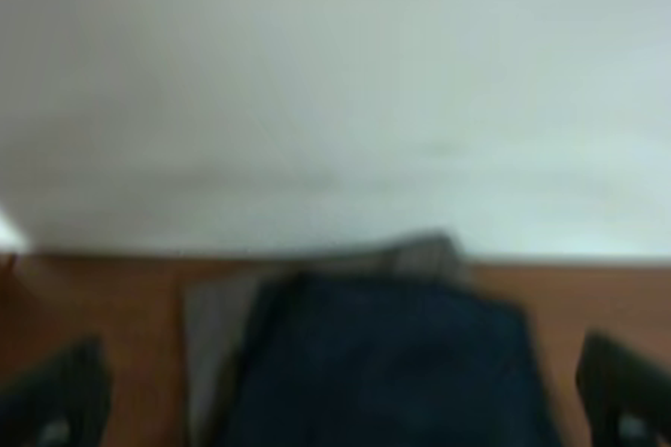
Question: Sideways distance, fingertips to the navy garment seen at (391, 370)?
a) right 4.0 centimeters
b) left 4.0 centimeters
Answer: a)

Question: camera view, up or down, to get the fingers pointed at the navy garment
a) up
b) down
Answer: b)

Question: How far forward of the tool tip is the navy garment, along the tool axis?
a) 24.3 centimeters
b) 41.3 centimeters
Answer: a)

